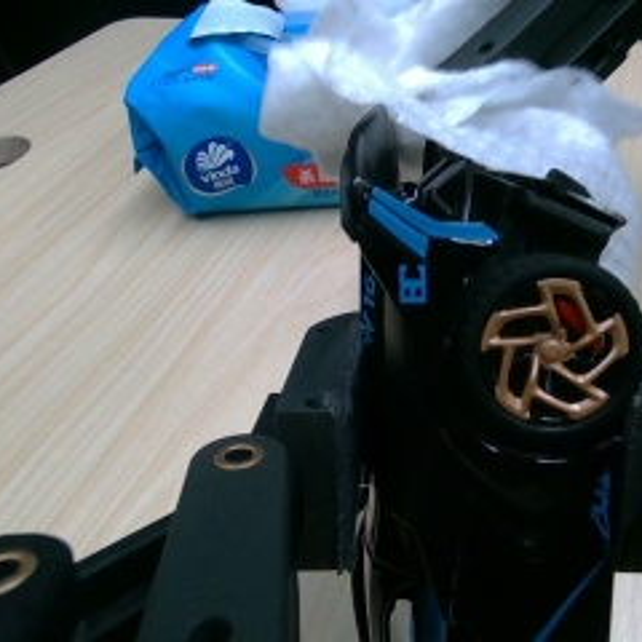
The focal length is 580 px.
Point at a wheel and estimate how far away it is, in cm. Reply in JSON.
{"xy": [549, 333], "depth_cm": 7.1}
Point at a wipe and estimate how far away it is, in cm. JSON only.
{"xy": [530, 119], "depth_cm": 8.0}
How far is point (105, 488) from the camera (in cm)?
20.1
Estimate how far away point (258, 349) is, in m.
0.241
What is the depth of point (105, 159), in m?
0.362
